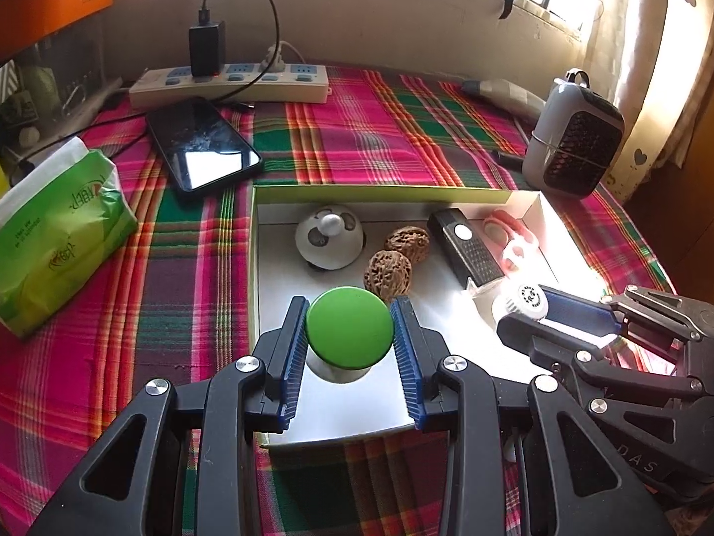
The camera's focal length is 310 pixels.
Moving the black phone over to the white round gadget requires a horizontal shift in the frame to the right.
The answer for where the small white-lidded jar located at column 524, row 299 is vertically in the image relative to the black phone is down.
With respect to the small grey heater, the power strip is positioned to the left in the frame.
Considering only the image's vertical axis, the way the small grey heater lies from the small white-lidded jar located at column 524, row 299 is up.
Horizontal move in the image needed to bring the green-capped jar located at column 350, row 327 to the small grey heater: right.
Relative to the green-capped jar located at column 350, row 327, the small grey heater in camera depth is farther.
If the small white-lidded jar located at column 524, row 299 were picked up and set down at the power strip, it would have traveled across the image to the left.
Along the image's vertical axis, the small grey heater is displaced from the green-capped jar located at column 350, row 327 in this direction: up.
